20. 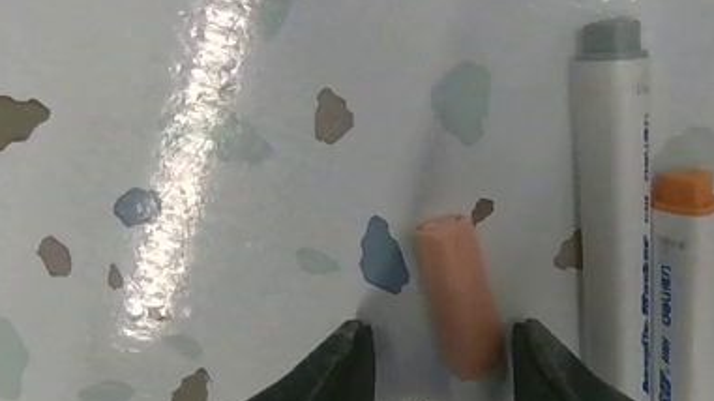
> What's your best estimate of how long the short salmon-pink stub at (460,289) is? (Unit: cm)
3.6 centimeters
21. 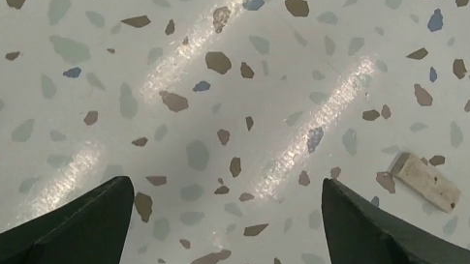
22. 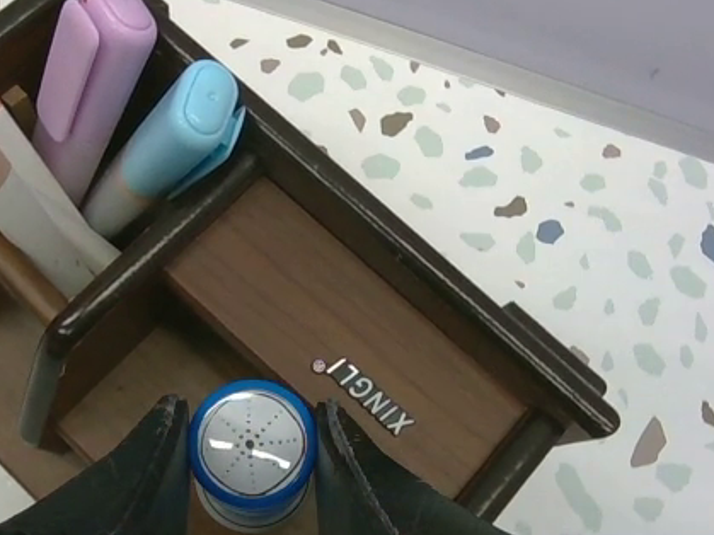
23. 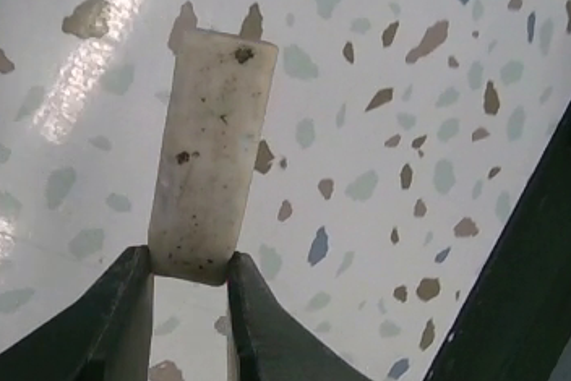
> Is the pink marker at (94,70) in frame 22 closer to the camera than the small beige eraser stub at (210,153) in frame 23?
no
